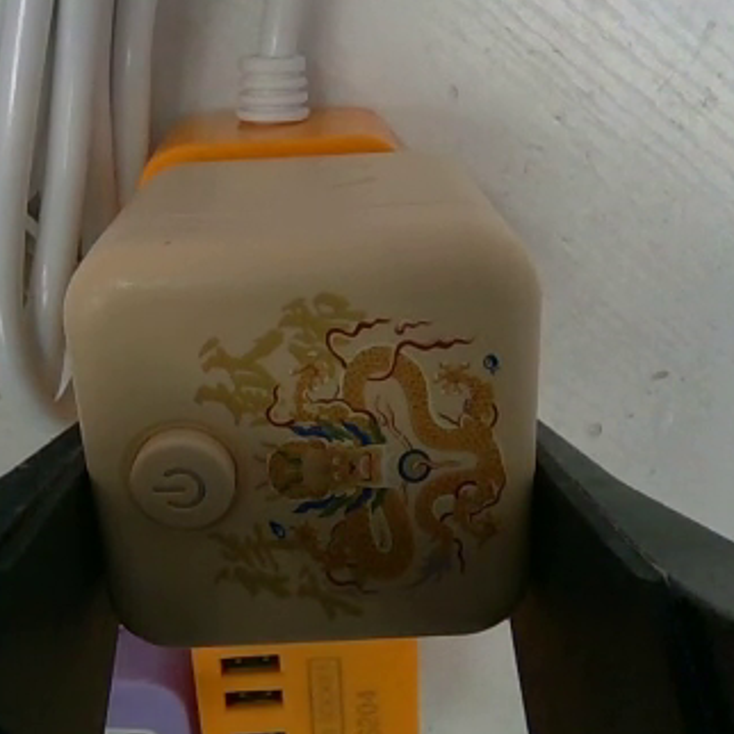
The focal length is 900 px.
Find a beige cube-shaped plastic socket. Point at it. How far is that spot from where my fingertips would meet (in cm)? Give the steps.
Where the fingertips would meet: pixel (317, 430), depth ≈ 14.9 cm
Beige cube-shaped plastic socket: pixel (304, 336), depth ≈ 10.4 cm
Forward = object depth - fingertip depth = 10.4 - 14.9 = -4.5 cm
Right of the fingertips ≈ -0.1 cm
Down from the fingertips ≈ -1.6 cm
Total distance = sqrt(forward^2 + right^2 + down^2) = sqrt((-4.5)^2 + (-0.1)^2 + (-1.6)^2) = 4.8 cm
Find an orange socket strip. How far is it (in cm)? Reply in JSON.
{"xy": [311, 723], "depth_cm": 19.3}
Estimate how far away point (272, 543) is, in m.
0.112
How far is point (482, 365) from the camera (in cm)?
10.6
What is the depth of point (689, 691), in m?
0.073
